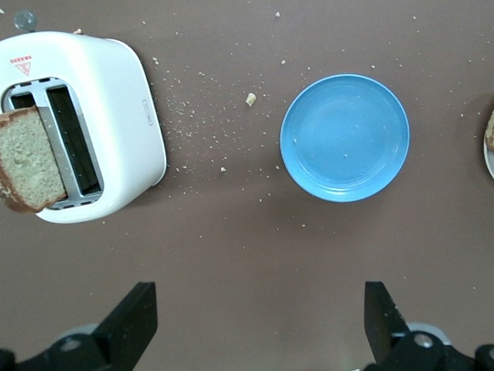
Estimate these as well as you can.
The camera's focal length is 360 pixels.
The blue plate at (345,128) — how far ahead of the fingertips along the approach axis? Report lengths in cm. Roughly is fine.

40 centimetres

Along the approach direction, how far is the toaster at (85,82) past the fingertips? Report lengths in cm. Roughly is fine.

24 centimetres

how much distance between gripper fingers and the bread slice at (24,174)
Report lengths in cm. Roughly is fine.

33 centimetres

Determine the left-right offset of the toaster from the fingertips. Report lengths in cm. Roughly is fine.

21 centimetres to the left

